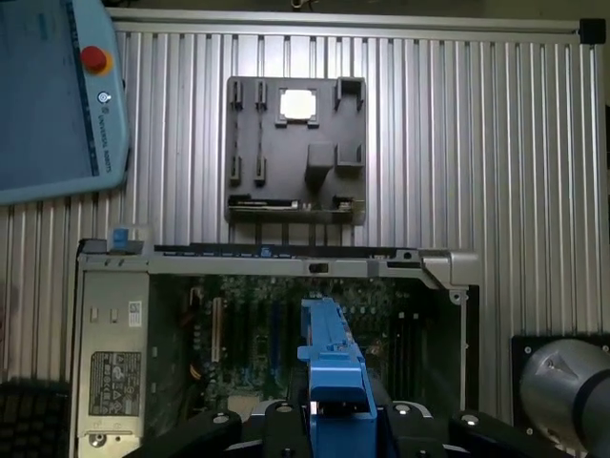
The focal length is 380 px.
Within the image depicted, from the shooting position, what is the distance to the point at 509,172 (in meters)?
0.569

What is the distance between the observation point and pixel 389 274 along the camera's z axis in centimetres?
40.0

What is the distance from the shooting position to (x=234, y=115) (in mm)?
545

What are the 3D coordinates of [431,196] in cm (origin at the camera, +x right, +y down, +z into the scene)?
(19.1, -5.6, 56.4)

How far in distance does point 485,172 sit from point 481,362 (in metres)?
0.285

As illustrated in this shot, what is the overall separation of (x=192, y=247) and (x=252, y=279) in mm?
96

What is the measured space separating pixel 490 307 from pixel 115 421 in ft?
1.675

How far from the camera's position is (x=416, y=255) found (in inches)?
16.32

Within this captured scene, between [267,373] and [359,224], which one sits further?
[359,224]

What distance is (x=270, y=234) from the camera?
0.551m

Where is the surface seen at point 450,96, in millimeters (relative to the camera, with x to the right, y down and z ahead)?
(224, -209, 571)

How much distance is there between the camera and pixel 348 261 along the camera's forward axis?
0.385 m

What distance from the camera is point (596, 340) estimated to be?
0.558m

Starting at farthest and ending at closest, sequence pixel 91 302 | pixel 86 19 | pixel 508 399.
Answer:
pixel 508 399
pixel 86 19
pixel 91 302

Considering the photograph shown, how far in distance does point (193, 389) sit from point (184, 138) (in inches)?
13.62

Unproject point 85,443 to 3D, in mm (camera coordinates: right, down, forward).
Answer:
(-220, 211, 373)

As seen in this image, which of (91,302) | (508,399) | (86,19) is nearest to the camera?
(91,302)

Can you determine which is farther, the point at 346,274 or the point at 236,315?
the point at 236,315

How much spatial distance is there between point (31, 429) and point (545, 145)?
0.844 m

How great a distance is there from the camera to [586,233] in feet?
1.867

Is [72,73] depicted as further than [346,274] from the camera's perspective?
Yes

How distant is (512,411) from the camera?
1.815 feet

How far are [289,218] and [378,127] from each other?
7.63 inches
